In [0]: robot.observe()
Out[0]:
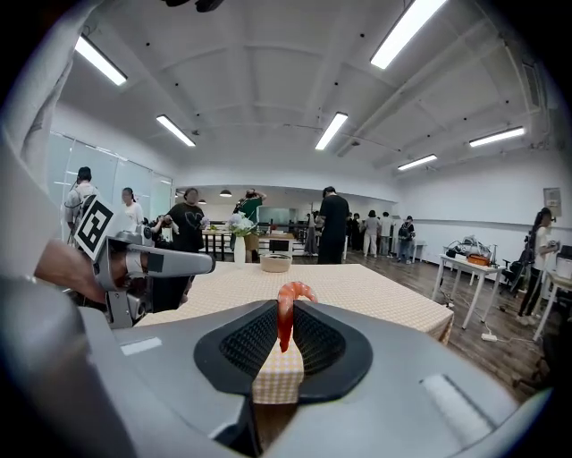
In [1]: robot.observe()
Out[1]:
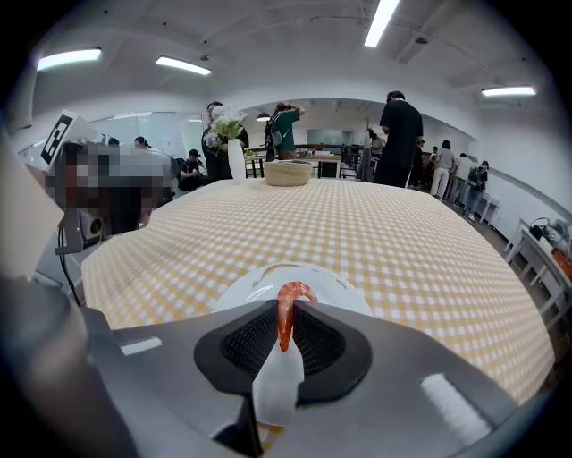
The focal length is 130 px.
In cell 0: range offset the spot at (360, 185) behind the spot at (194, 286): 12 ft.
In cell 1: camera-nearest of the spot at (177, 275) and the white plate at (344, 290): The white plate at (344, 290).
